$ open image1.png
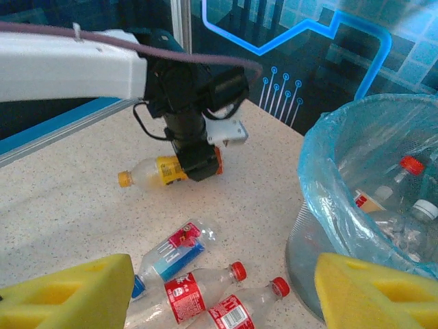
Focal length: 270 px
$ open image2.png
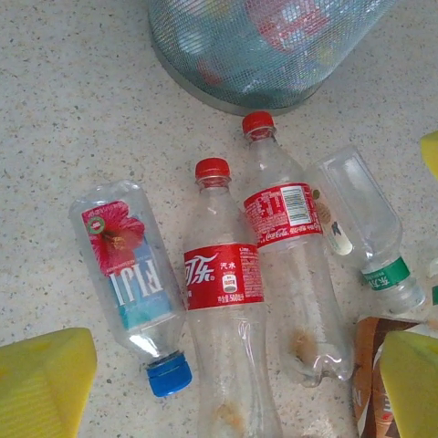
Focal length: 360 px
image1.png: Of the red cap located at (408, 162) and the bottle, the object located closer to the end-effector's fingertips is the bottle.
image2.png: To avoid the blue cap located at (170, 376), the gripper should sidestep right.
